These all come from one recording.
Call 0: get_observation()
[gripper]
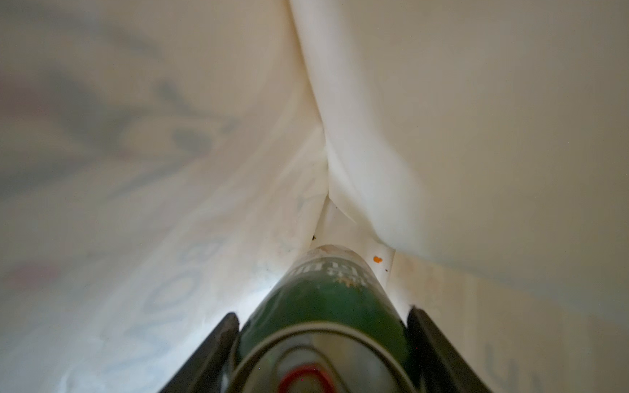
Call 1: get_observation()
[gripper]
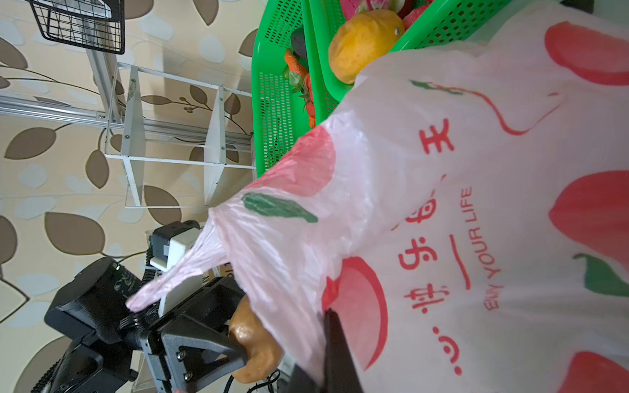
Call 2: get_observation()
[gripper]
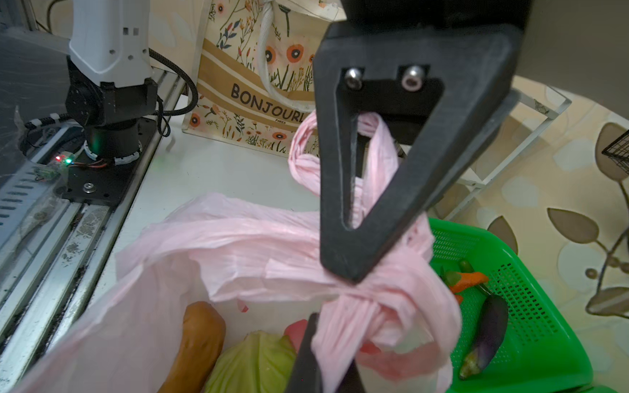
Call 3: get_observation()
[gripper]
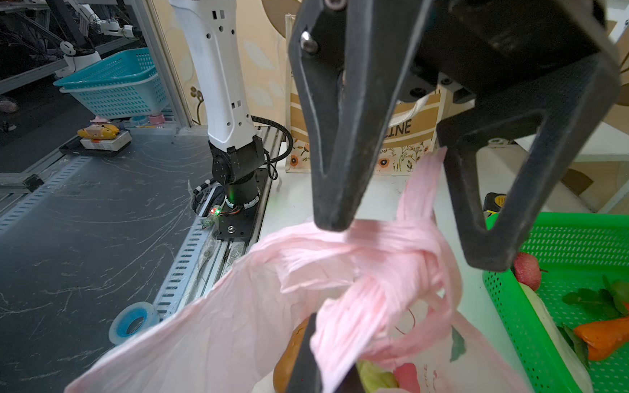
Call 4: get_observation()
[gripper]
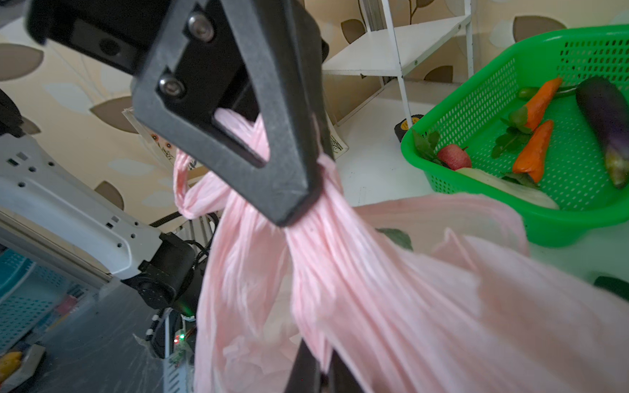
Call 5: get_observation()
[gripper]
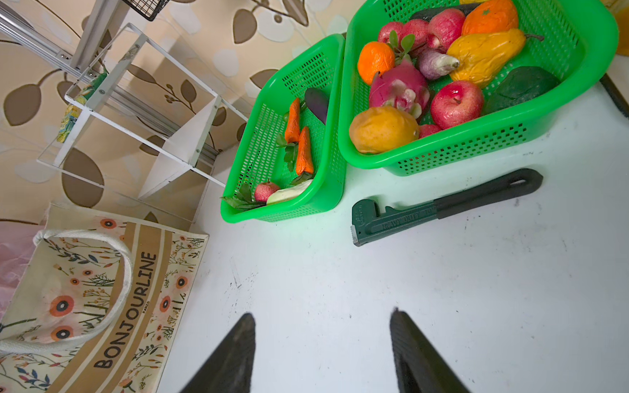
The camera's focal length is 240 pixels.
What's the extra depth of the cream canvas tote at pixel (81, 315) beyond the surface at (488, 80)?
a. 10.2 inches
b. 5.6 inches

b

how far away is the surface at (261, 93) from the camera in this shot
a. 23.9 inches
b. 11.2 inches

a

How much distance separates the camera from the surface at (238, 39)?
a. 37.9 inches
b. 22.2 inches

b

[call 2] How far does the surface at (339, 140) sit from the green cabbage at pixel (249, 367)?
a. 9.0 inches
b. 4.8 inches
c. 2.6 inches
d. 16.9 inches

a

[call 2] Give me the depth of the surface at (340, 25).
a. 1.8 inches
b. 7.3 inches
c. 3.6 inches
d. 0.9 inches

c

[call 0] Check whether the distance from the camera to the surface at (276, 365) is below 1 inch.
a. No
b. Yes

a

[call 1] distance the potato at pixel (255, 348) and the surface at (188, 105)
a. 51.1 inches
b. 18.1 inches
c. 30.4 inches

c

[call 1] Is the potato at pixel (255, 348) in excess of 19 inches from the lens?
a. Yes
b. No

b

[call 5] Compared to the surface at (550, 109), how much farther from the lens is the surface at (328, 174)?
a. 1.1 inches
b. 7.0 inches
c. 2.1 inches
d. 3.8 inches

b

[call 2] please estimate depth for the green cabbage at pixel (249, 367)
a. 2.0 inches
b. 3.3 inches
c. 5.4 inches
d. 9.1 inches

d

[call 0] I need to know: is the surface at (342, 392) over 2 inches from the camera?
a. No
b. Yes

b

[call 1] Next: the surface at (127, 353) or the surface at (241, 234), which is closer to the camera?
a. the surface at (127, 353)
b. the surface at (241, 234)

b

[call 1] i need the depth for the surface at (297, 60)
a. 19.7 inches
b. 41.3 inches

a

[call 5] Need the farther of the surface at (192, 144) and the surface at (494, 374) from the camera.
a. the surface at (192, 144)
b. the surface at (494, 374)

a

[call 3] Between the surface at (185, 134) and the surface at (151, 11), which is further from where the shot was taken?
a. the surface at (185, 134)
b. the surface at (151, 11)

a

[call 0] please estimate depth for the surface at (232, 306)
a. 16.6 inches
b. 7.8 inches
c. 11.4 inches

b

